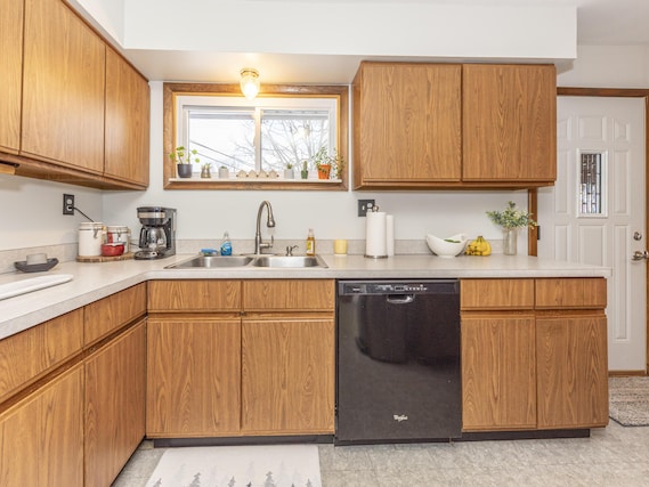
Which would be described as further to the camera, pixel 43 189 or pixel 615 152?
pixel 615 152

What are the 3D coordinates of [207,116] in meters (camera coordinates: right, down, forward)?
(-0.78, -0.85, 2.68)

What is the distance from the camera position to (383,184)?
7.56ft

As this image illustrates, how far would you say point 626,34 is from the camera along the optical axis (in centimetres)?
263

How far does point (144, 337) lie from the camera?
187cm

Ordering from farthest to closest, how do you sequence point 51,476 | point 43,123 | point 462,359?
point 462,359 > point 43,123 > point 51,476

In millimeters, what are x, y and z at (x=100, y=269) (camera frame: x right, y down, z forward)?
(-1044, 123, 1893)

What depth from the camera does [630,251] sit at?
2818mm

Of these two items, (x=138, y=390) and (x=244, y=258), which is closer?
(x=138, y=390)

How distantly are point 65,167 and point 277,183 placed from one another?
3.93 ft

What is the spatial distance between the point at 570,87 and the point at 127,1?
2885mm

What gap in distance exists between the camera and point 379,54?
2.20 m

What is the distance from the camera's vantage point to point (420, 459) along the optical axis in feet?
6.08

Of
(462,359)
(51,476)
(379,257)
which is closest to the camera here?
(51,476)

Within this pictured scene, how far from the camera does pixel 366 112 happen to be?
225 centimetres

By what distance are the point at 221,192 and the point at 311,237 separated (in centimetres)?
67

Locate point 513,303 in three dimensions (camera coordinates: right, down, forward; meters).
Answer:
(0.93, 0.30, 1.92)

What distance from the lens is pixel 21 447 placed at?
104cm

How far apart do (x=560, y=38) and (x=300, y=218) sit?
6.08 feet

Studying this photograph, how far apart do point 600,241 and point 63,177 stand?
3369 millimetres

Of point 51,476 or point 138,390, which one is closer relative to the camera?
point 51,476

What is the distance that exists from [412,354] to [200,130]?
1.96 meters

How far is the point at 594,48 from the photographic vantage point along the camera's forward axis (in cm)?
280
